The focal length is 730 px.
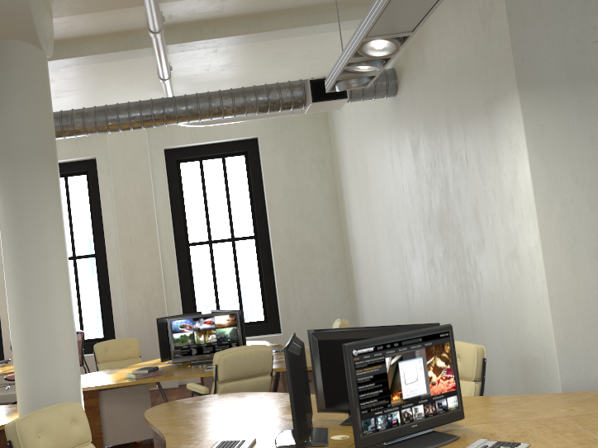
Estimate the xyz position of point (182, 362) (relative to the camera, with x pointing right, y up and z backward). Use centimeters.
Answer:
(-128, -154, -803)

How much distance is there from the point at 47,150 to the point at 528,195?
356 centimetres

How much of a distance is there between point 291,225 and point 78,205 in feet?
27.1

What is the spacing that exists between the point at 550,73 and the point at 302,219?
6.98 metres

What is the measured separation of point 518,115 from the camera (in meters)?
5.65

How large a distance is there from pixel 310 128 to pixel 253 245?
8213 millimetres

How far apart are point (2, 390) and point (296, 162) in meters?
6.22

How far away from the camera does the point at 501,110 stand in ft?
19.4

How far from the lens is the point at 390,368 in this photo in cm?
378

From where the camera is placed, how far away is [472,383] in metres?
5.54

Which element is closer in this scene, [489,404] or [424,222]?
[489,404]

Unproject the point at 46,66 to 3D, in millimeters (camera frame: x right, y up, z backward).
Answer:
(-2016, 1284, -5686)

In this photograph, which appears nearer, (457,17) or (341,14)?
(457,17)

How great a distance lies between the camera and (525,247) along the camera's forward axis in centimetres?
576

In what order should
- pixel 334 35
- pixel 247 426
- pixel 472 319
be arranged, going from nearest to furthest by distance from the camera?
pixel 247 426 → pixel 472 319 → pixel 334 35

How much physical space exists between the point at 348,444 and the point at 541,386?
2373mm

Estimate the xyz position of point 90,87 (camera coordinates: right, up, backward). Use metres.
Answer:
(-2.79, 1.86, -9.64)

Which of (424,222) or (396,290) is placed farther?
(396,290)

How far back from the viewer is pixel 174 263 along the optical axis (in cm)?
1201

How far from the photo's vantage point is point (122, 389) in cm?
742

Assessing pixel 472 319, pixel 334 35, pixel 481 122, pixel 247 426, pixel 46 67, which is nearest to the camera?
pixel 247 426

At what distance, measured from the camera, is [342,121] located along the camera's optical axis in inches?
450

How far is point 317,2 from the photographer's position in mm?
7953
